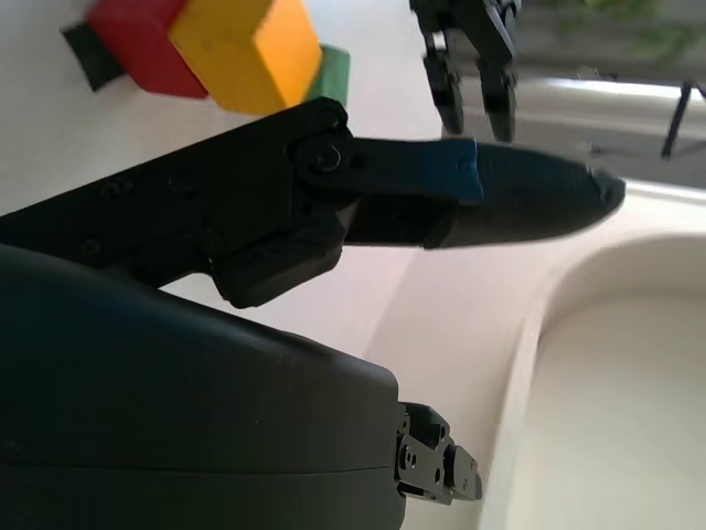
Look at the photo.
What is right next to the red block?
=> A yellow-orange block.
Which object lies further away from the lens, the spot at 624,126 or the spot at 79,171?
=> spot at 624,126
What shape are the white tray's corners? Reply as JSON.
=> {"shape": "rounded"}
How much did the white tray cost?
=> I can't tell the tray's price from a photo.
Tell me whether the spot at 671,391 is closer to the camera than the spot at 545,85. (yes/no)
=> yes
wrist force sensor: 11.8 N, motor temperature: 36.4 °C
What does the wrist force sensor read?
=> The wrist force sensor reads 11.8 N.
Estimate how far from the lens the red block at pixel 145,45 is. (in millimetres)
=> 202
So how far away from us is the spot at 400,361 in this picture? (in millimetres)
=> 966
